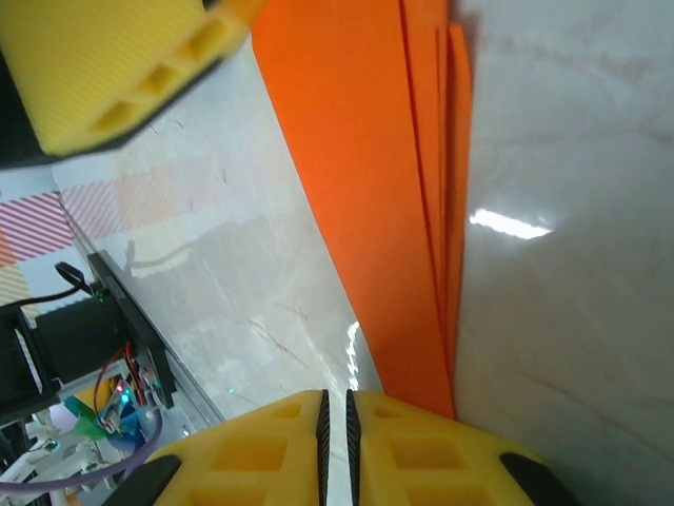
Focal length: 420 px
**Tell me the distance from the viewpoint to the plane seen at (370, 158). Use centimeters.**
6.8cm

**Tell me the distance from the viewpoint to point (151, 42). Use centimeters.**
6.6cm

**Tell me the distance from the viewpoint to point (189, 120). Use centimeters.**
12.3cm

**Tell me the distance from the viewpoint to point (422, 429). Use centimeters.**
7.0cm

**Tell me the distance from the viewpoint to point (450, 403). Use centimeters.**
7.3cm

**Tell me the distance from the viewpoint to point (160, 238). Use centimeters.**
19.7cm

